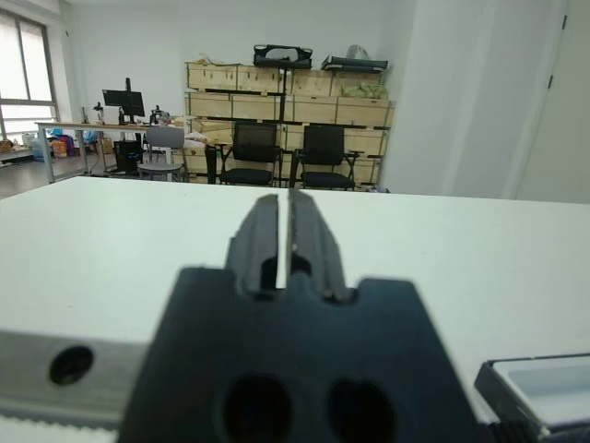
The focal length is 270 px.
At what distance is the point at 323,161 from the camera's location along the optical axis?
99.08 inches

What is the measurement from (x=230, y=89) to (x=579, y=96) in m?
2.655

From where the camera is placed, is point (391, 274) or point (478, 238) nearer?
point (391, 274)

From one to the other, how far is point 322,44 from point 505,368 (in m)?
3.467

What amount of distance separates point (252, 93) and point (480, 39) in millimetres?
1919

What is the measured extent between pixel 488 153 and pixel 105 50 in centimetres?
424.8

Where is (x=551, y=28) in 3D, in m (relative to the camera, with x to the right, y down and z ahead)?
(2.025, -1.446, 1.891)

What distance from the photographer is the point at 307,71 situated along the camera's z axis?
100.73 inches

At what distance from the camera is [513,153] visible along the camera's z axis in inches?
85.05

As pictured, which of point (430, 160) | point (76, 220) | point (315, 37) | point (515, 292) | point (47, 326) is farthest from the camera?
point (315, 37)

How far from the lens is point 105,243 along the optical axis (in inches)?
13.28

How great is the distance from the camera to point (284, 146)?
8.699 ft

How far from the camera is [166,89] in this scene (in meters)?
3.297

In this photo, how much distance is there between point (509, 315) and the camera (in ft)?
0.821

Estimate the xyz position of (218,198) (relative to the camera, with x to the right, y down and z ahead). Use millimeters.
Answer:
(-120, -48, 546)

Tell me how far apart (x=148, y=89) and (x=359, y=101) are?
2514 mm

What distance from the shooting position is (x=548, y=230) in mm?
475

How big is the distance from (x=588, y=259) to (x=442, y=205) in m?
0.261

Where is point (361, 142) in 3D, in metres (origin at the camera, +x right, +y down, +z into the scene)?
(0.800, -0.775, 2.622)

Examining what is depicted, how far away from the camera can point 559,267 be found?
34.2 centimetres

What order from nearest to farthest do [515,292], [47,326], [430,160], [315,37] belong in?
[47,326] < [515,292] < [430,160] < [315,37]

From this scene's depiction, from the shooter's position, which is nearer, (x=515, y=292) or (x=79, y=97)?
(x=515, y=292)

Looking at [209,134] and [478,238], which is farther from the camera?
[209,134]
